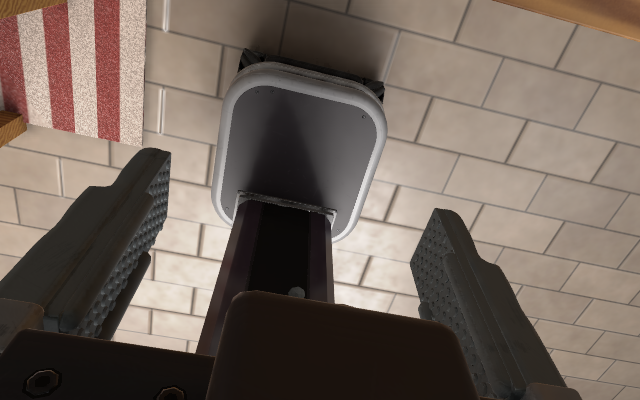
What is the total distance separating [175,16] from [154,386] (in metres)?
1.209

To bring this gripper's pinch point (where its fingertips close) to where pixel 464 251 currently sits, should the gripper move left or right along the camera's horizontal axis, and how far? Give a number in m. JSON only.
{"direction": "right", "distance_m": 0.053}

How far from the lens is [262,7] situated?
1.095 m

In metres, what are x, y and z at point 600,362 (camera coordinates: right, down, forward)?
(1.212, 0.702, 1.840)

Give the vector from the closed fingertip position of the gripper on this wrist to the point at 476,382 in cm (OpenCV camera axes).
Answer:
(4.7, 4.2, -5.0)

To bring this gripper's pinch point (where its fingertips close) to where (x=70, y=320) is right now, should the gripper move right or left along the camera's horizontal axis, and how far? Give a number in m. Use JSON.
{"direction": "left", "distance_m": 0.041}

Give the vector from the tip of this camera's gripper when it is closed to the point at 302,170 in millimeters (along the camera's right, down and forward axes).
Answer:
(-37, -78, 908)

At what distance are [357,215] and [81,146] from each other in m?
0.865

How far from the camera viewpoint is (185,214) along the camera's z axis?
142.8 cm

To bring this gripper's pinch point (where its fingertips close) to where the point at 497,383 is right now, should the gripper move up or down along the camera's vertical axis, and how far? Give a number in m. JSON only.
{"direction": "down", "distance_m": 0.037}

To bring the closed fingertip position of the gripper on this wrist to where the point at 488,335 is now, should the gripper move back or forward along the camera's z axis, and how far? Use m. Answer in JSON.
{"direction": "back", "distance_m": 0.052}

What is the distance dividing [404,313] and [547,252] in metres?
0.568

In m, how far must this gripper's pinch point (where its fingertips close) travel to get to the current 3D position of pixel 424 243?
0.048

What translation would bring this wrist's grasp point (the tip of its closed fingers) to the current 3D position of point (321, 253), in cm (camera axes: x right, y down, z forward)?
(1.1, 11.8, 81.3)

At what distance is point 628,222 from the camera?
1.454 metres

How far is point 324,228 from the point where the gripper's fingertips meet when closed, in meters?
0.903

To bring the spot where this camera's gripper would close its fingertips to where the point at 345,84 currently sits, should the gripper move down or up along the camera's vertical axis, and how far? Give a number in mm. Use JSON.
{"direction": "up", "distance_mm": 284}

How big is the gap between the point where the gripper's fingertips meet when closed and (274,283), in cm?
71.7

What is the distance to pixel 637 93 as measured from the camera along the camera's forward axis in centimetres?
121.9

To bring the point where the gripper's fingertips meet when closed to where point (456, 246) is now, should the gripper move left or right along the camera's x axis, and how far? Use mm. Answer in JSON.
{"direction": "right", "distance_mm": 51}
